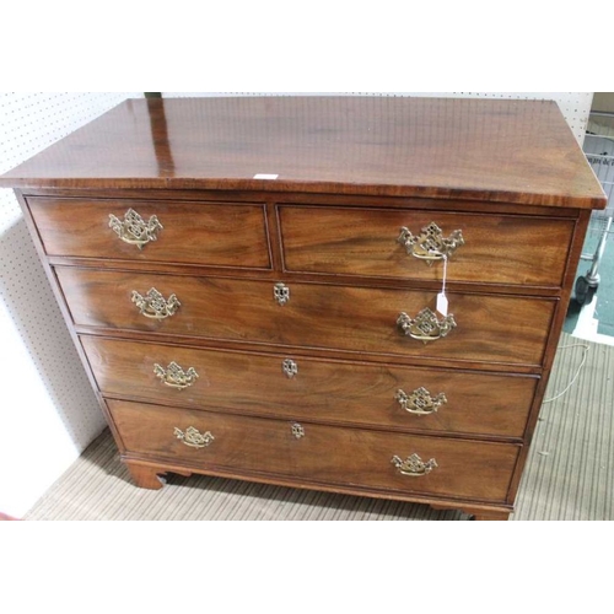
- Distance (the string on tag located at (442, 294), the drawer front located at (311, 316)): 25 cm.
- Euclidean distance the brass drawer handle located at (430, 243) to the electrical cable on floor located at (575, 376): 101 cm.
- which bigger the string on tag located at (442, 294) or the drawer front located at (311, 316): The drawer front.
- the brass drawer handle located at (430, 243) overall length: 11 cm.
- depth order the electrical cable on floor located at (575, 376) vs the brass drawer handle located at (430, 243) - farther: The electrical cable on floor.
